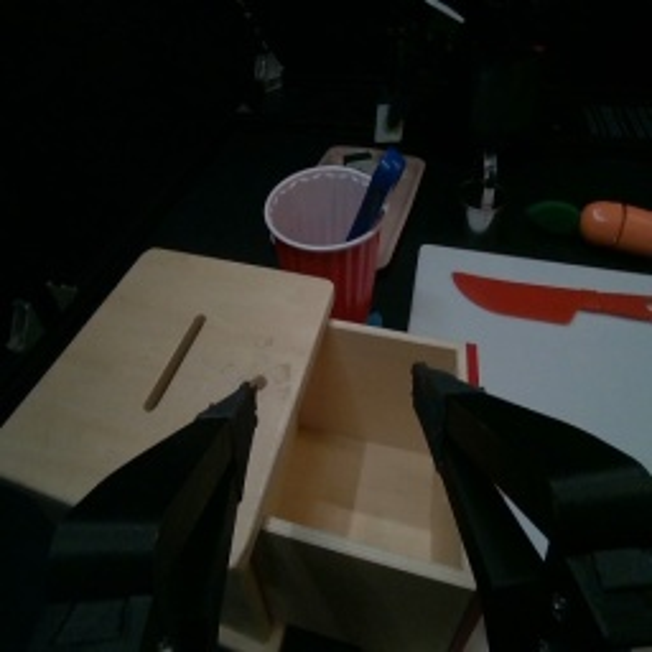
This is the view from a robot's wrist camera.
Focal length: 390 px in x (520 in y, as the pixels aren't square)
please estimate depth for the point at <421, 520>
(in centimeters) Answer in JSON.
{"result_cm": 24.6}

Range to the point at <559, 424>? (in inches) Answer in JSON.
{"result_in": 3.7}

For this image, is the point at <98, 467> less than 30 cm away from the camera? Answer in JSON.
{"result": true}

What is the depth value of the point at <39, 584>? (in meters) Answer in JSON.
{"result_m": 0.249}

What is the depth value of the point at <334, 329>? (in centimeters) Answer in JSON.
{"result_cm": 23.2}

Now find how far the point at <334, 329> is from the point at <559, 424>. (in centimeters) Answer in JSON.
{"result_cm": 14.9}

